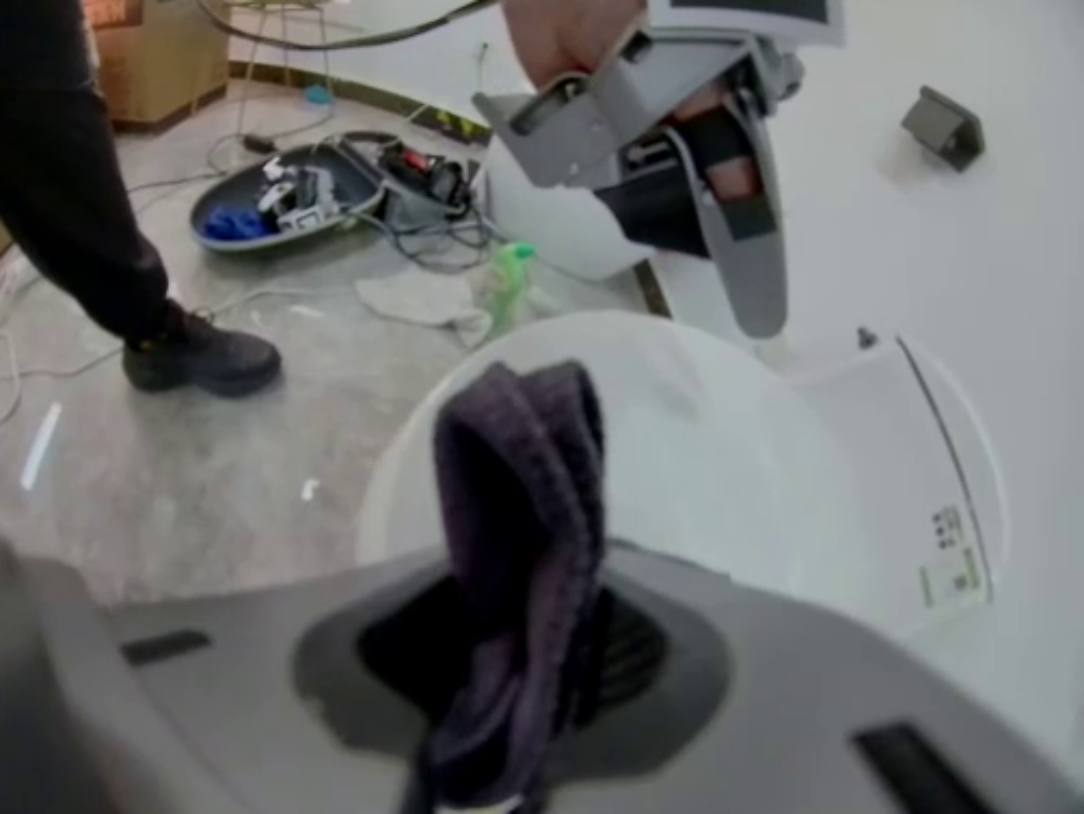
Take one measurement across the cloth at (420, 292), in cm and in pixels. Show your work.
Real size ≈ 26.4 cm
Opposite edges: (382, 279), (488, 317)
Apparent size = √((488 − 382)² + (317 − 279)²) = 113 px
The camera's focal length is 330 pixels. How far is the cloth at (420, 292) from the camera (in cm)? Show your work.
Distance = focal length × real size / apparent size = 330 × 26.4 / 113 = 77.1 cm
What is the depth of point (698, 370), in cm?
26.6
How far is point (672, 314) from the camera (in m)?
1.058
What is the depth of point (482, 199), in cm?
94.9
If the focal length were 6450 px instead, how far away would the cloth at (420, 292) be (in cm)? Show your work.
Distance = focal length × real size / apparent size = 6450 × 26.4 / 113 = 1506.9 cm
